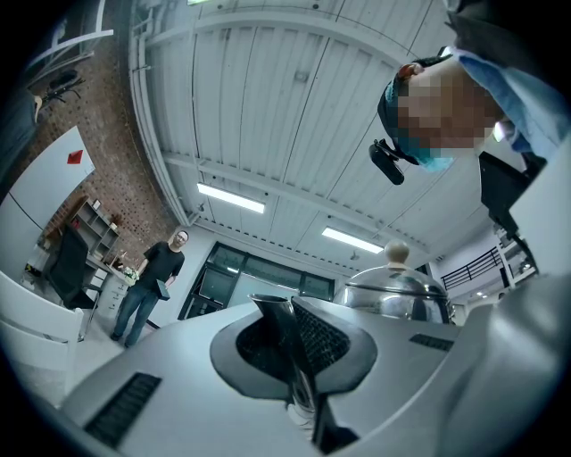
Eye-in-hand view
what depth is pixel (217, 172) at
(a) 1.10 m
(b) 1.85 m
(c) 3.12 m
(b) 1.85 m

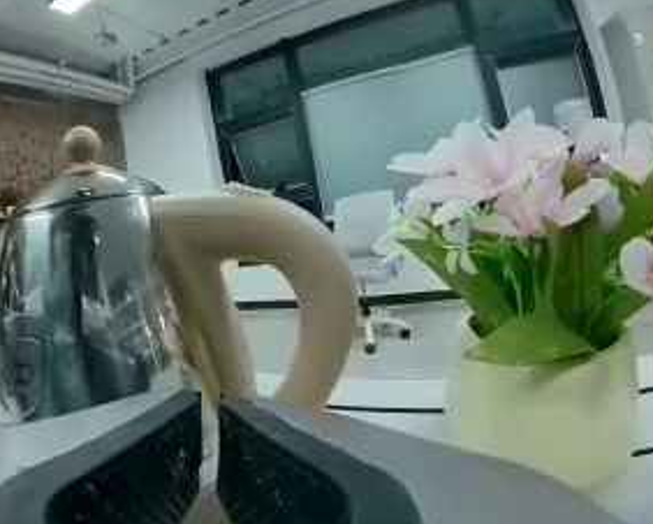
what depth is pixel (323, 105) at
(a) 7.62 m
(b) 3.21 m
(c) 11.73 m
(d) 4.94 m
(b) 3.21 m

